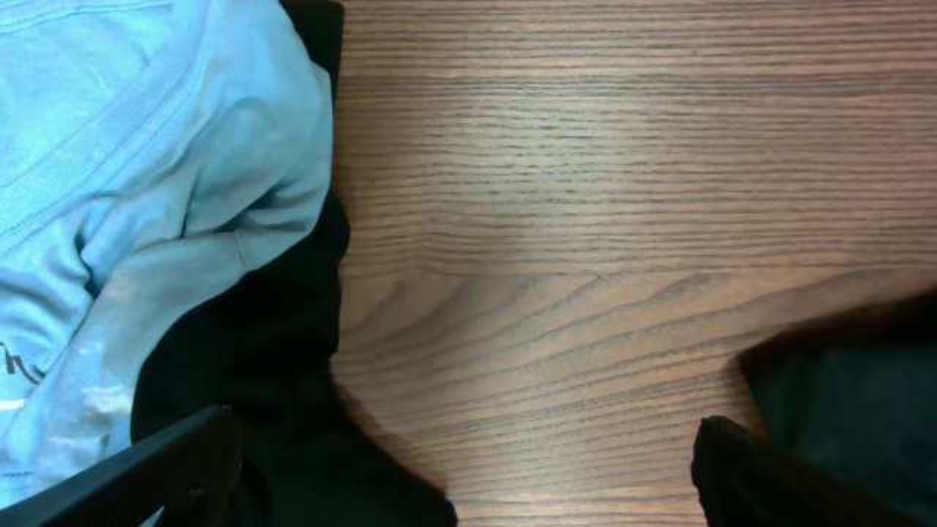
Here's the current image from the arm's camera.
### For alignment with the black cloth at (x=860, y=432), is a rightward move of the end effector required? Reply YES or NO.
YES

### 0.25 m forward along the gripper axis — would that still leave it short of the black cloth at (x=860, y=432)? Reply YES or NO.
NO

